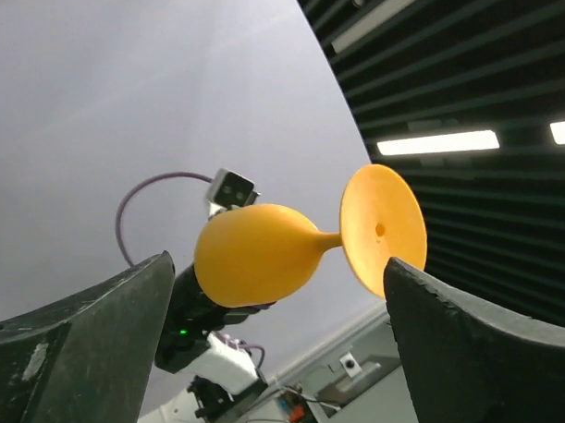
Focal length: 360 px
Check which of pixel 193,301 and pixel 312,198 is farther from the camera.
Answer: Farther: pixel 312,198
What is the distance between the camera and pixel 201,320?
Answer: 433 millimetres, roughly.
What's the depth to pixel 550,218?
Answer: Its depth is about 2061 millimetres.
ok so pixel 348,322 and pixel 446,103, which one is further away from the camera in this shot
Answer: Pixel 446,103 sits farther back.
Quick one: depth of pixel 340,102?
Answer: 886 millimetres, roughly.
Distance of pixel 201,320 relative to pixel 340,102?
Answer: About 648 millimetres apart.
